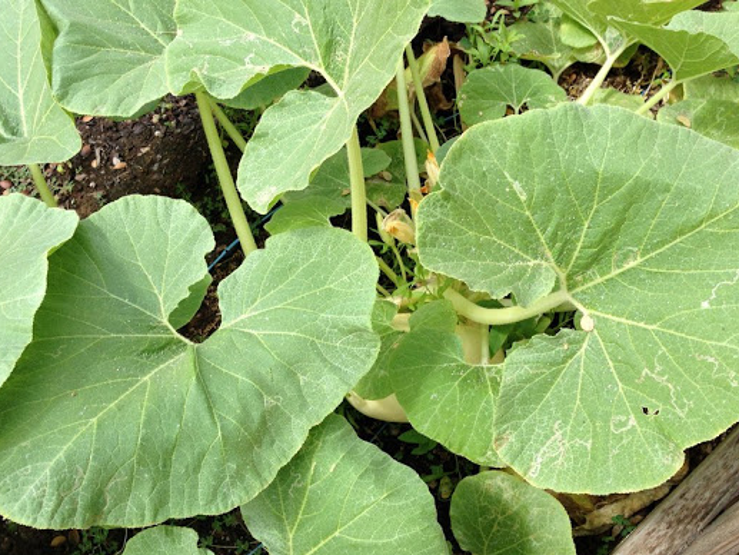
viewer distance to the surface at (566, 269) (meters) ... 0.724
the green petiole at (225, 173) depth (meters) ... 0.911
distance camera to the large green leaf at (635, 282) (meters) ... 0.713
distance from camera to the surface at (603, 212) (meters) ... 0.706
the surface at (659, 158) camera depth (meters) ... 0.699
